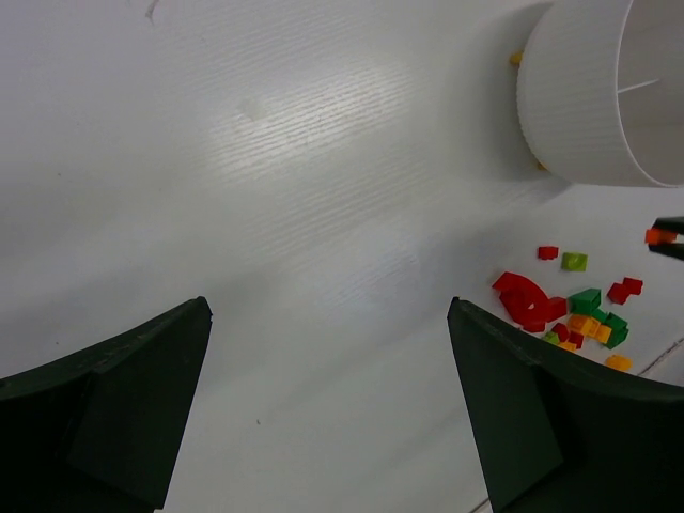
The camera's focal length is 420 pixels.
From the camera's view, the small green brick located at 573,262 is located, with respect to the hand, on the right.
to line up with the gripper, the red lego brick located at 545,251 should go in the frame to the left.
